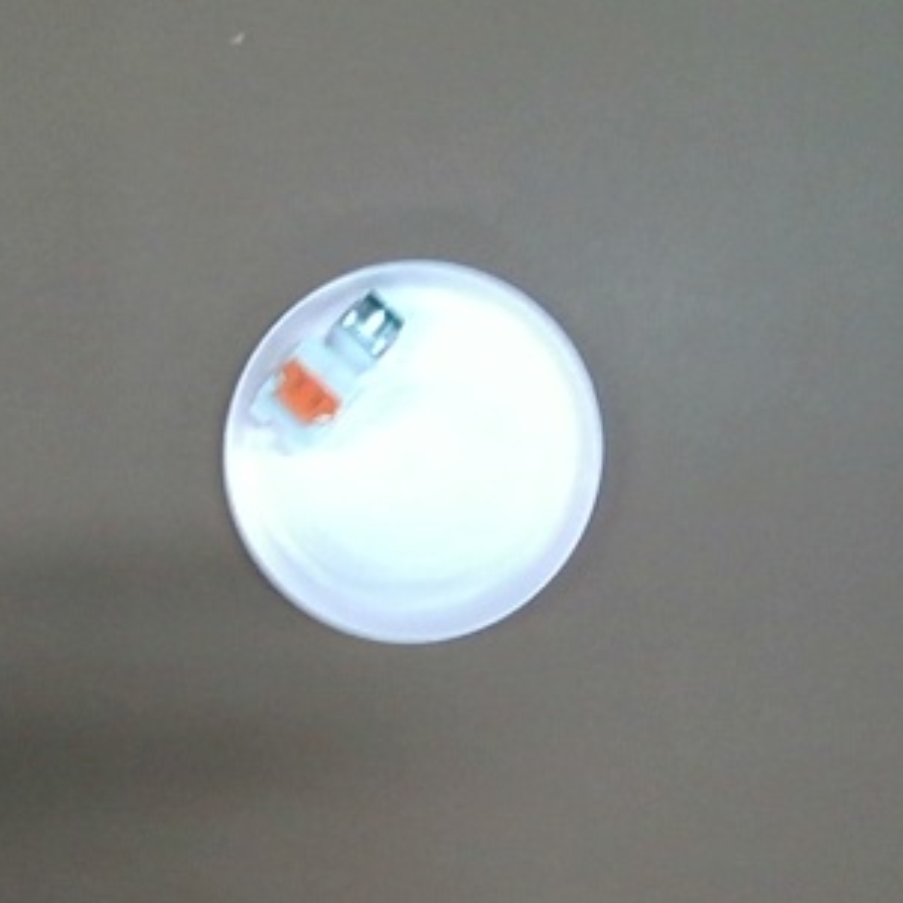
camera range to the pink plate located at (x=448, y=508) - 0.584 m
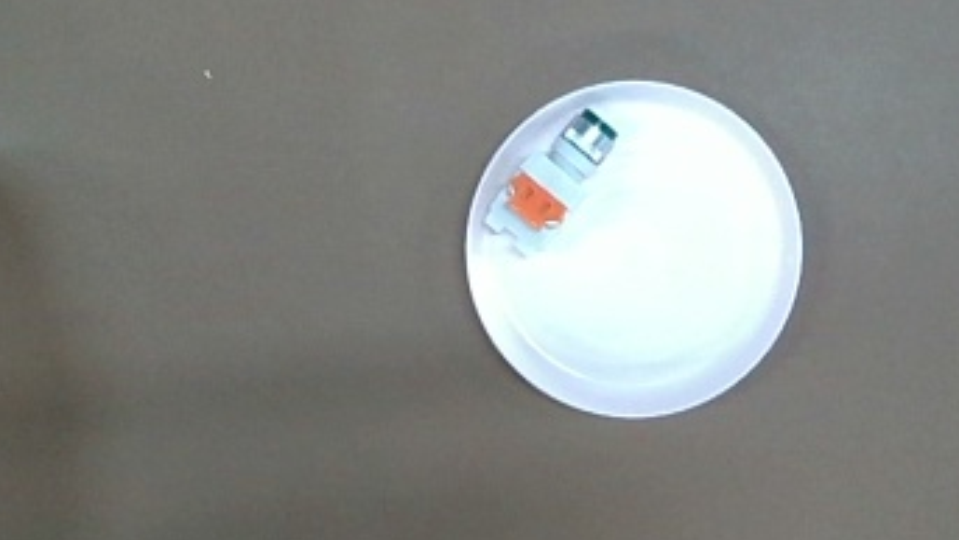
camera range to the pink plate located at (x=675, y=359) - 0.614 m
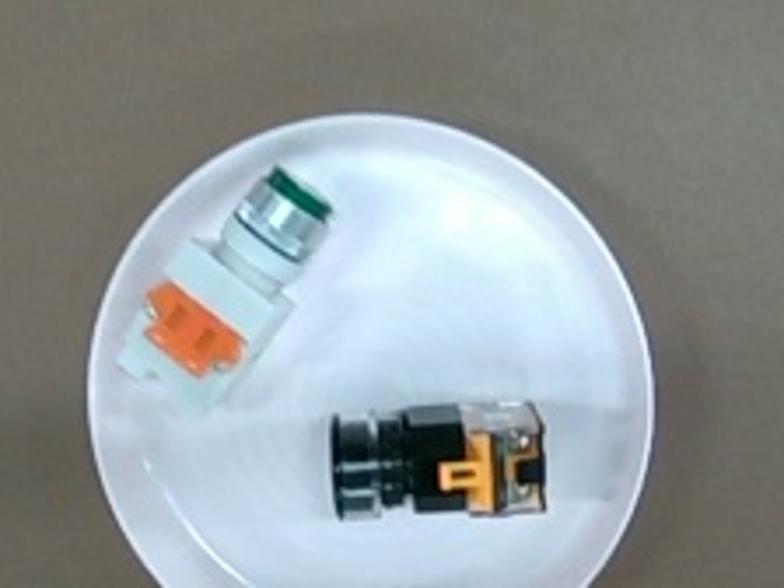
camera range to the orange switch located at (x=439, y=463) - 0.419 m
